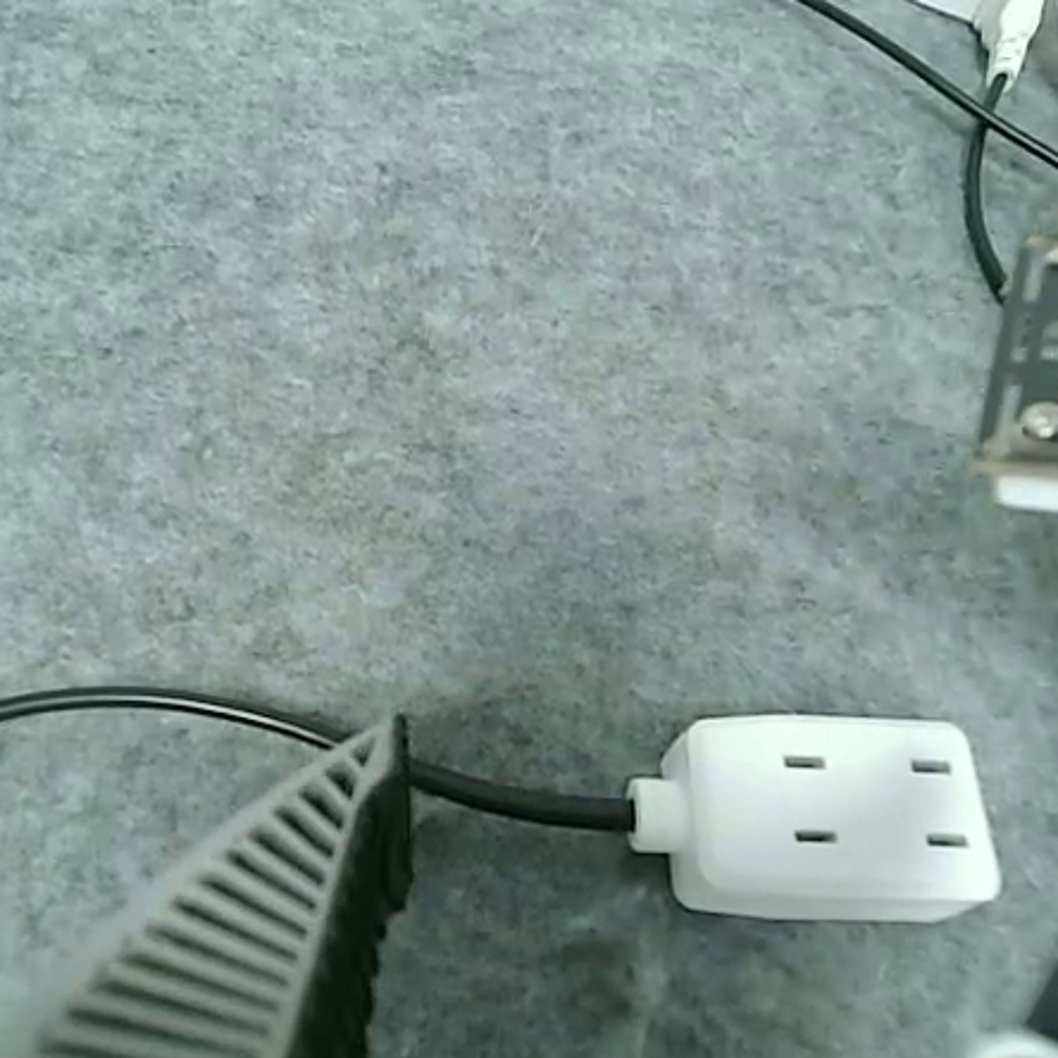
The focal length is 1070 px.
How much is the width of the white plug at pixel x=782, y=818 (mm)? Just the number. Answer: 31
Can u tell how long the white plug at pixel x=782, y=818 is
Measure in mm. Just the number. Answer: 56
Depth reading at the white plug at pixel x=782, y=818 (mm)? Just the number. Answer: 168
